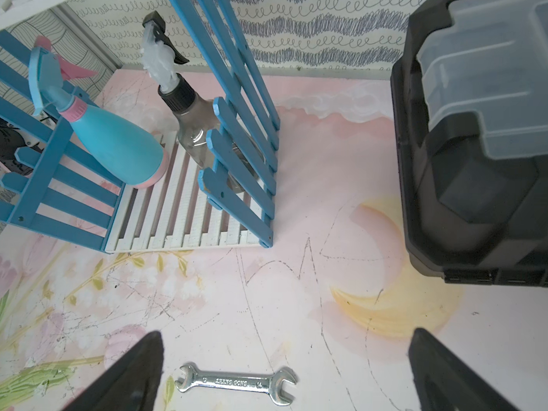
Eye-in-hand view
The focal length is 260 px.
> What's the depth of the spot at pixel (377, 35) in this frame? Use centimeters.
37.9 centimeters
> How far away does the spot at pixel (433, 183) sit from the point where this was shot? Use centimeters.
15.7 centimeters
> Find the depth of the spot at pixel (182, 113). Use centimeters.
27.8 centimeters
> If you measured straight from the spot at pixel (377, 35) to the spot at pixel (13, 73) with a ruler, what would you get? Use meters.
0.494 meters
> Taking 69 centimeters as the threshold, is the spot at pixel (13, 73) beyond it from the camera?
nope
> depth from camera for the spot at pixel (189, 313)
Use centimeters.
36.1 centimeters
